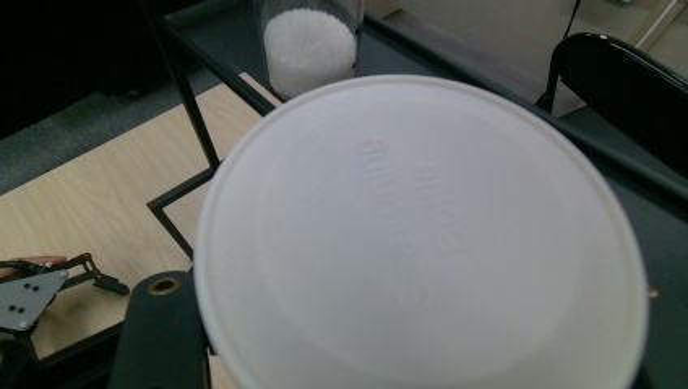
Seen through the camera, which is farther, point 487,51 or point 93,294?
point 487,51

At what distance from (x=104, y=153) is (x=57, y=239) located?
168 millimetres

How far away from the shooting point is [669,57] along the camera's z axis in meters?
1.210

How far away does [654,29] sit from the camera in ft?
3.886

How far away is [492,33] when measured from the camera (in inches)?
61.26

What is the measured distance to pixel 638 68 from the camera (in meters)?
0.656

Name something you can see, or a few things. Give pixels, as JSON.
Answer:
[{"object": "white lid", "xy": [422, 243]}]

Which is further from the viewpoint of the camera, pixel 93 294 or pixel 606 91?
pixel 606 91

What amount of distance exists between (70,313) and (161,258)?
0.121m

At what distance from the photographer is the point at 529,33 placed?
1452mm

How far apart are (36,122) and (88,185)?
1.022 metres

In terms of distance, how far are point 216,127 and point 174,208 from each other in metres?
0.180

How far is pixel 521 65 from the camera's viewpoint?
156.7cm

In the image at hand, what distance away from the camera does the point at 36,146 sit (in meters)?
1.245

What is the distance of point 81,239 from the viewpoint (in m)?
0.507

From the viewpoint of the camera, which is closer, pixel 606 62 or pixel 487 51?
pixel 606 62

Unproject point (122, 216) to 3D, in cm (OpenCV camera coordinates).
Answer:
(-33.6, 3.4, 53.3)

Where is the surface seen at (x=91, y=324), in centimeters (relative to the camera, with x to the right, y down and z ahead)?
(-31.6, 16.5, 44.0)
